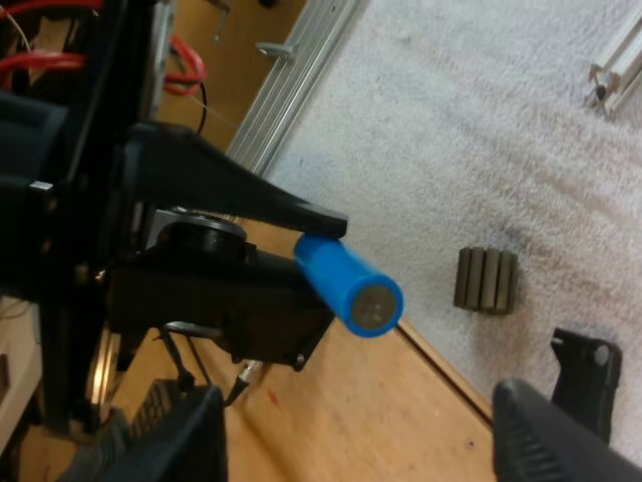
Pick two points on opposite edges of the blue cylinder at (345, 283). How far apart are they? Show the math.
Physical size ≈ 1.7 cm
Edges: (329, 306), (362, 261)
Size in pixels = √((362 − 329)² + (306 − 261)²) = 56 px
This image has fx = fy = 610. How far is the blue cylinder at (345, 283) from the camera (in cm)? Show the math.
Depth = focal length × physical size ÷ size in pixels = 610 × 1.7 ÷ 56 = 18.5 cm
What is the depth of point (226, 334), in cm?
51.0
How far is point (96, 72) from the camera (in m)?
0.193
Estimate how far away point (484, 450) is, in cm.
41.7
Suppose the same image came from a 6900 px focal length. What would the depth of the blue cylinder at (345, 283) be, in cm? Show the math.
Depth = focal length × physical size ÷ size in pixels = 6900 × 1.7 ÷ 56 = 209.5 cm
